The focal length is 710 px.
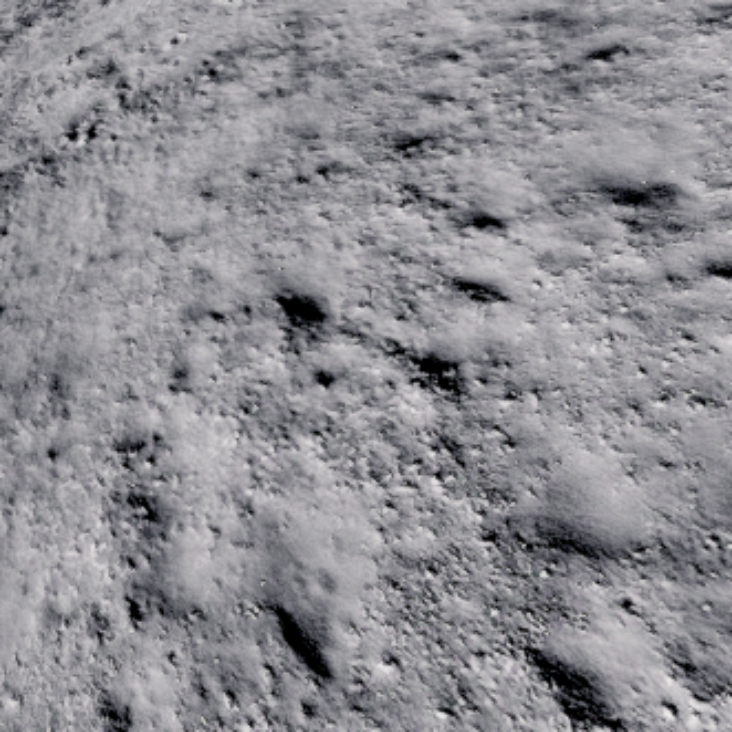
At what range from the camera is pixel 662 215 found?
7873mm

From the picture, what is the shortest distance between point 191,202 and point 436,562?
813 centimetres

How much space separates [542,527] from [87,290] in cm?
873

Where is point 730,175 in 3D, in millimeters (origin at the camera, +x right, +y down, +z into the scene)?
(3717, -2011, 7832)

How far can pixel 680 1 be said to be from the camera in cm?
974

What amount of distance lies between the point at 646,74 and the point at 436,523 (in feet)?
20.8

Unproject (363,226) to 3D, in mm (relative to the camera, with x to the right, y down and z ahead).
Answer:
(-84, -1947, 9752)

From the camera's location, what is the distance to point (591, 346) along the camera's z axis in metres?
7.28

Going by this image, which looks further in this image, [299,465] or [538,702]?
[299,465]

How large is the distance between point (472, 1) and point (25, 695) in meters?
12.1

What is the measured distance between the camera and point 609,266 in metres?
7.76

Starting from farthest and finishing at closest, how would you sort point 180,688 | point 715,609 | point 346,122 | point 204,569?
1. point 346,122
2. point 204,569
3. point 180,688
4. point 715,609

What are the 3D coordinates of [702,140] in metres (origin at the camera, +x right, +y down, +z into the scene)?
(3.64, -2.53, 8.26)

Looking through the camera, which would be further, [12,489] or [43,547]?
[12,489]

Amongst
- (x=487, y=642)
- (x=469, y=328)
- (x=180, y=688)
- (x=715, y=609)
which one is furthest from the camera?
(x=469, y=328)

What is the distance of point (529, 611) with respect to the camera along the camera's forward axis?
6085 mm

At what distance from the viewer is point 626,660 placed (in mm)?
5660

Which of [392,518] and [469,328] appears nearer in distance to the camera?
[392,518]

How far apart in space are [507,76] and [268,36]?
276 inches

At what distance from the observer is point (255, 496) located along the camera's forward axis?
25.4 feet

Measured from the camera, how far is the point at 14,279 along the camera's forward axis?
43.4 feet

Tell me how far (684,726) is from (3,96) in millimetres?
26444

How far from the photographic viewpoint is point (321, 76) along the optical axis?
1287cm
